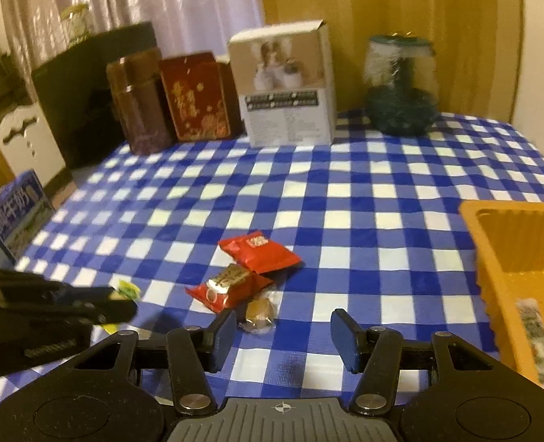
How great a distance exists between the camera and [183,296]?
266 millimetres

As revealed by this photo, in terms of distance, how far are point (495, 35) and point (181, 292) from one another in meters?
0.678

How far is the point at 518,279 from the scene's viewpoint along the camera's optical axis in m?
0.208

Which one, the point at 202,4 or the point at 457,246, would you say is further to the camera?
the point at 202,4

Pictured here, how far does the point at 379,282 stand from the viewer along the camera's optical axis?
0.796 feet

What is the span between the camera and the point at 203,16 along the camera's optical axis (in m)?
1.167

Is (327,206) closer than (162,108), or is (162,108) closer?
(327,206)

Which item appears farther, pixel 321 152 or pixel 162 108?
pixel 162 108

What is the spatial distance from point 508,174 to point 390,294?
0.302 m

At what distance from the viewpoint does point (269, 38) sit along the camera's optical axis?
0.359 meters

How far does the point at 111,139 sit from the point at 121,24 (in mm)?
941

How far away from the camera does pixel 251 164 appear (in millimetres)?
438

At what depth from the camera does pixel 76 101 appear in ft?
2.220

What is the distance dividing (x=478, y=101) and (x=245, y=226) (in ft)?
1.755

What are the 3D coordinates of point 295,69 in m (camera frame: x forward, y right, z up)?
(0.382, 0.031, 0.213)

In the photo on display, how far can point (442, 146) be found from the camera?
413 millimetres

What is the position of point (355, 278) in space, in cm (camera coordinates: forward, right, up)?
(25.1, 7.3, -4.9)

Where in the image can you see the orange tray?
(540, 262)
